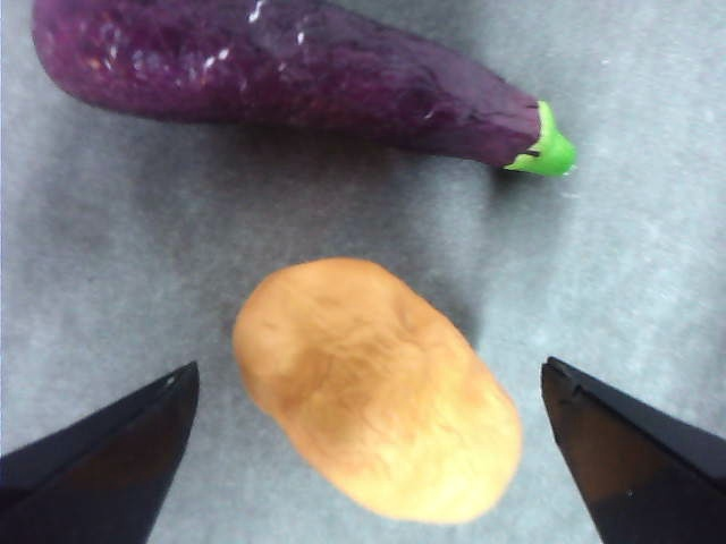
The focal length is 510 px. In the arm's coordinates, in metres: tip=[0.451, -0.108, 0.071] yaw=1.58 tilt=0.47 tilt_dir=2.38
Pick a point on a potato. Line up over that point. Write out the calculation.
Potato: at (380, 392)
Spot straight below the gripper: (371, 377)
Error right in the image ≈ 0.001 m
Error up in the image ≈ -0.003 m
Image right, in the arm's axes = (cos(yaw), sin(yaw)) = (cos(1.58), sin(1.58)) = (-0.009, 1.000)
Image up, in the arm's axes = (-sin(yaw), cos(yaw)) = (-1.000, -0.009)
Move = error right * image right + error up * image up = 0.001 * (-0.009, 1.000) + (-0.003) * (-1.000, -0.009) = (0.003, 0.001) m
Goal = tip + move = (0.451, -0.108) + (0.003, 0.001) = (0.454, -0.107) m
Length of the move = sqrt(0.003^2 + 0.001^2) = 0.003 m
Lined up before moving (within 0.02 m)? 0.003 < 0.02, so yes
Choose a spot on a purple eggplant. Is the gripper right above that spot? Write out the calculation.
Purple eggplant: at (283, 75)
Spot straight below the gripper: (371, 377)
Error right in the image ≈ -0.020 m
Error up in the image ≈ 0.079 m
Image right, in the arm's axes = (cos(yaw), sin(yaw)) = (cos(1.58), sin(1.58)) = (-0.009, 1.000)
Image up, in the arm's axes = (-sin(yaw), cos(yaw)) = (-1.000, -0.009)
Move = error right * image right + error up * image up = -0.020 * (-0.009, 1.000) + 0.079 * (-1.000, -0.009) = (-0.079, -0.021) m
Goal = tip + move = (0.451, -0.108) + (-0.079, -0.021) = (0.372, -0.129) m
Length of the move = sqrt((-0.079)^2 + (-0.021)^2) = 0.082 m
Lined up (within 0.02 m)? 0.082 >= 0.02, so no
